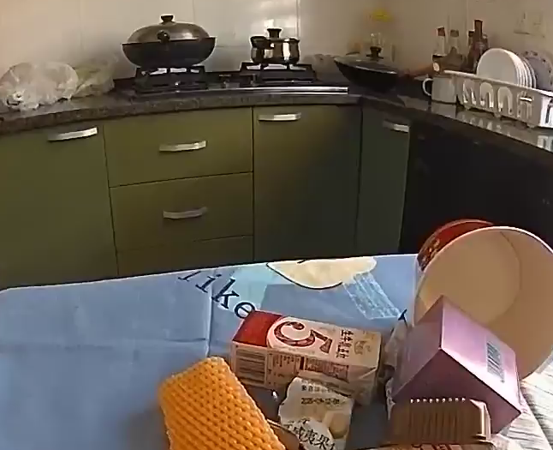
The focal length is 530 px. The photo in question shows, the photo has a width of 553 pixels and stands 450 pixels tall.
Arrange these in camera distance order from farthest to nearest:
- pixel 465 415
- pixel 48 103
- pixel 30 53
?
pixel 30 53, pixel 48 103, pixel 465 415

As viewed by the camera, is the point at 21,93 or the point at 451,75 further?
the point at 451,75

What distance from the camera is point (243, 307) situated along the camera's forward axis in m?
0.496

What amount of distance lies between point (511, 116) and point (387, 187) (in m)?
0.486

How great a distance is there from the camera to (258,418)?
306 mm

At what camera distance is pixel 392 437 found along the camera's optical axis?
280 mm

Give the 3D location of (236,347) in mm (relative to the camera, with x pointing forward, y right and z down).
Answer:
(390, -30, 92)

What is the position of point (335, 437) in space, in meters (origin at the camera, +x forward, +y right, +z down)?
(0.321, 0.041, 0.135)

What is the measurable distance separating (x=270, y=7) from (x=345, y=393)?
201.7cm

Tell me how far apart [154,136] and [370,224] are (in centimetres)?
79.7

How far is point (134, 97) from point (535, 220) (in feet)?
4.001

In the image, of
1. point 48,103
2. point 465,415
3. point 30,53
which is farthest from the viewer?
point 30,53

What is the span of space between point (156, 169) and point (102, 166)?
16.7 centimetres

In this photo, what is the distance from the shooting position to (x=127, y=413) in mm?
356

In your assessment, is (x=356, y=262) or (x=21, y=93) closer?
(x=356, y=262)

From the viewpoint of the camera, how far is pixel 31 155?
1.441m

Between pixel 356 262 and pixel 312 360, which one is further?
pixel 356 262

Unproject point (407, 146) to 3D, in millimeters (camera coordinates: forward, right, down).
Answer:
(1593, 408, -253)

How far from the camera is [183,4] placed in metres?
1.963

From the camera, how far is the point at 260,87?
5.732ft

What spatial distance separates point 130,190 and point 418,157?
88.0cm

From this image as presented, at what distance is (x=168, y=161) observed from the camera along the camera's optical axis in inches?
63.50

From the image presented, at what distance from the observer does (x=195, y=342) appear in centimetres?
44.5
